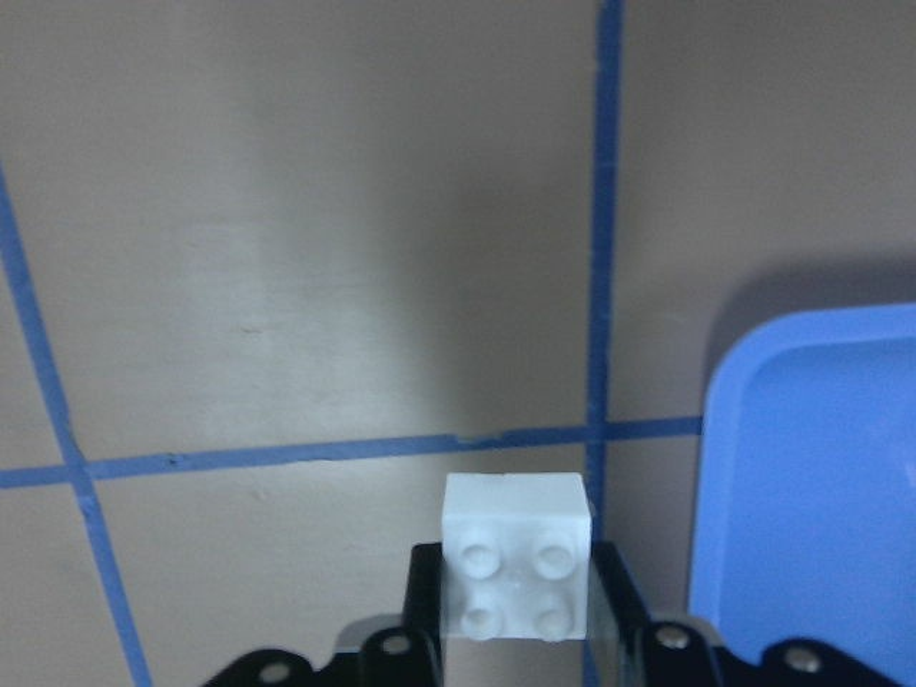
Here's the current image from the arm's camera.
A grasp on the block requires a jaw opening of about 32 millimetres.
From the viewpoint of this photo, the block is 146 millimetres away.
